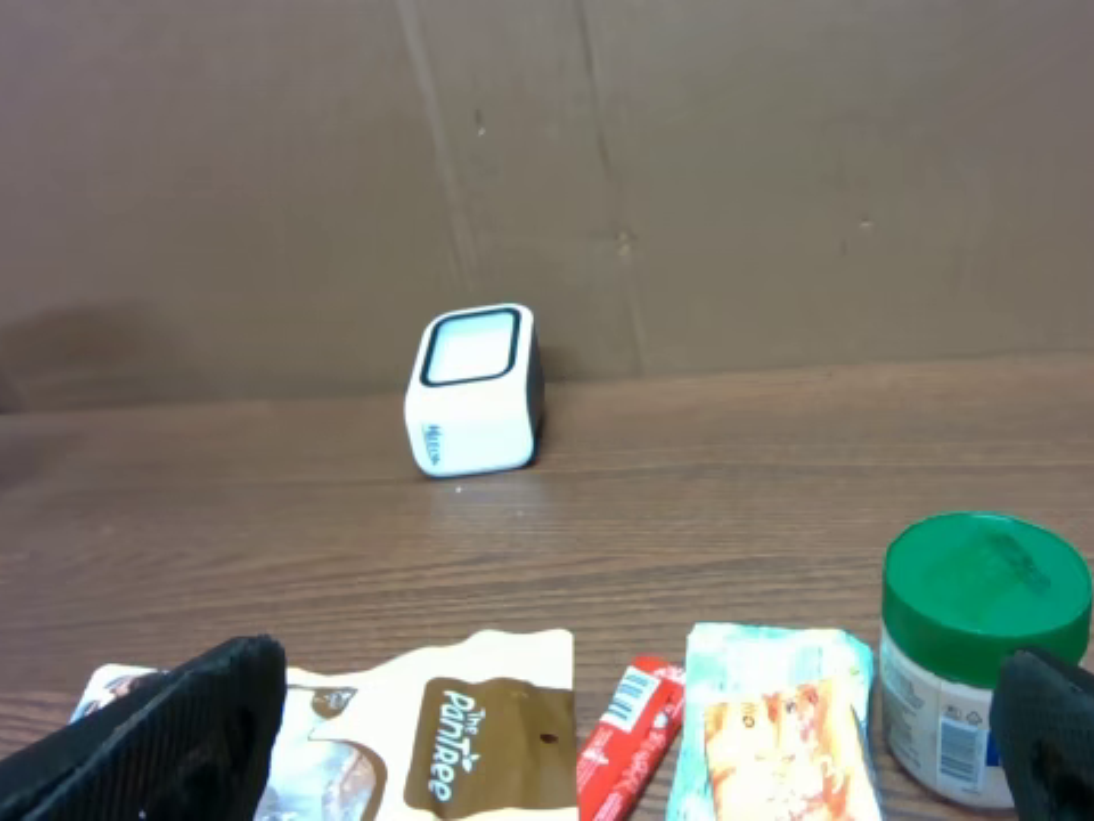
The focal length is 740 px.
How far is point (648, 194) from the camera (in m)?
0.589
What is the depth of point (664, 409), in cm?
59.7
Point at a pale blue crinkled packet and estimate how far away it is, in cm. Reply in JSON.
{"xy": [748, 660], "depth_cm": 30.7}
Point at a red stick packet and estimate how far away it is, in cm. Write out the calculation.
Location: (632, 737)
Edge pixels: (598, 725), (660, 760)
Size in pixels = √((660 − 598)² + (760 − 725)²) = 71 px
Actual size ≈ 2.8 cm
Depth = focal length × actual size / size in pixels = 740 × 2.8 / 71 = 29.2 cm
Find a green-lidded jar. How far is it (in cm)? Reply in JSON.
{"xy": [985, 578], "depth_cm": 24.8}
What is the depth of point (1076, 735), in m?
0.077
